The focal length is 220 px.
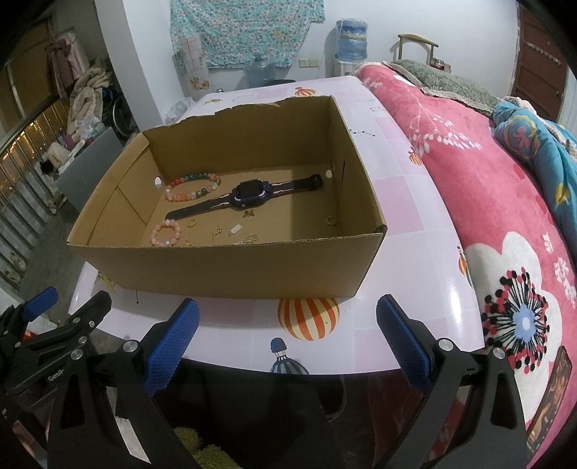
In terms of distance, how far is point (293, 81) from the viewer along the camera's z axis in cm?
145.3

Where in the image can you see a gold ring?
[331, 220]

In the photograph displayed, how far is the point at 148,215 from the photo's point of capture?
303mm

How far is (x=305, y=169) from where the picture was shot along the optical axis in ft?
1.06

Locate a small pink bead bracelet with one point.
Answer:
[166, 233]

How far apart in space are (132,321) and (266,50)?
2.09m

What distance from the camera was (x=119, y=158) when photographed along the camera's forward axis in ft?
0.75

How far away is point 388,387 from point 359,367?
37 mm

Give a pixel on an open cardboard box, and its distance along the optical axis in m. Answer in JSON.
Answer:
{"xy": [231, 267], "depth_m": 0.153}

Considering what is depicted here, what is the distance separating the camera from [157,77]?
1206 millimetres

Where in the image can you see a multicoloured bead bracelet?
(193, 186)

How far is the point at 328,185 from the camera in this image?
29.8 centimetres

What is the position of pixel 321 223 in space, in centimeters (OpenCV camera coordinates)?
(4.3, -1.8, 26.4)

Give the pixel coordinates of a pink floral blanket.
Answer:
(505, 217)

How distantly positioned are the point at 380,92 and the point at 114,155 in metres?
1.60

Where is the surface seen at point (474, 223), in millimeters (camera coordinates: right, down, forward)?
(236, -19, 204)

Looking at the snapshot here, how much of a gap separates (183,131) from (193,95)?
1858 mm

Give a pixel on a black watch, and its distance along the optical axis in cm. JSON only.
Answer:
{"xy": [249, 193], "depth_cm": 28.6}

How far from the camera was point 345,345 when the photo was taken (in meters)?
0.18

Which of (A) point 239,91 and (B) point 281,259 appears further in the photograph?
(A) point 239,91

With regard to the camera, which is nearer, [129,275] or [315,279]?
[315,279]

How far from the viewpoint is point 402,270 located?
20.9 centimetres

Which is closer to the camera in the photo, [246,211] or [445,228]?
[445,228]
